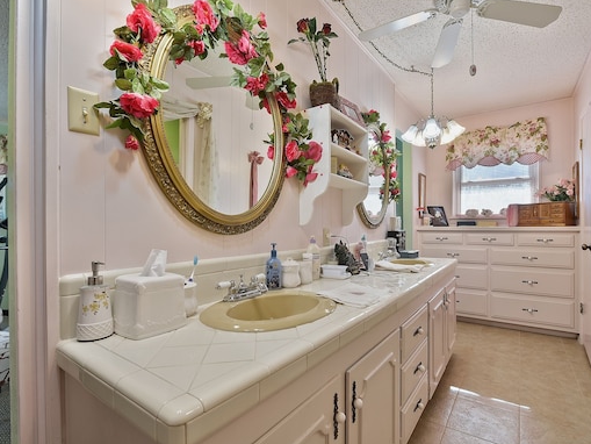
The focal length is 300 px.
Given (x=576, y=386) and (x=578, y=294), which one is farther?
(x=578, y=294)

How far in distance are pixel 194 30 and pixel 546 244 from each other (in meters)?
3.36

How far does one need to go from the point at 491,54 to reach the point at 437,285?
6.56 ft

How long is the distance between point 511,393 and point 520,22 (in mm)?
2211

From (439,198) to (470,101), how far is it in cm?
123

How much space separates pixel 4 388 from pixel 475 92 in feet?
14.6

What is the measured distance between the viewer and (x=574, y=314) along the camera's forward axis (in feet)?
8.61

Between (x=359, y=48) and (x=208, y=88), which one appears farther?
(x=359, y=48)

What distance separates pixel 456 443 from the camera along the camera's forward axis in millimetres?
1509

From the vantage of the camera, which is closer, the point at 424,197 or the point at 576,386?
the point at 576,386

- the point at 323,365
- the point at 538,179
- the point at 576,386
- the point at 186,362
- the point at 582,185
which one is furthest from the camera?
the point at 538,179

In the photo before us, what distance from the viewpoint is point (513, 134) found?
3.33 metres

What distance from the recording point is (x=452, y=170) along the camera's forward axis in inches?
149

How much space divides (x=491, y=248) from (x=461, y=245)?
0.29 m

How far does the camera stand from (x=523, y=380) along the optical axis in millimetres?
2041

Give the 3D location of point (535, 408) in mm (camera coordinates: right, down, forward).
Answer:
(1470, 1137, 1731)

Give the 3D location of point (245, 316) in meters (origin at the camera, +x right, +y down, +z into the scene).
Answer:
(-0.18, 0.35, 1.15)

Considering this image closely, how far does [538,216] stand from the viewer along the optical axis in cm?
288

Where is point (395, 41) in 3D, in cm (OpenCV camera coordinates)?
(77, -139, 225)

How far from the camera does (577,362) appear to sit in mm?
2261

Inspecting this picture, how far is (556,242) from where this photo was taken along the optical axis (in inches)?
105

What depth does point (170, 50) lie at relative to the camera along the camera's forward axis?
3.53 feet

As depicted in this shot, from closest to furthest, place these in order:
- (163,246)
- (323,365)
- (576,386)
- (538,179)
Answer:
(323,365), (163,246), (576,386), (538,179)
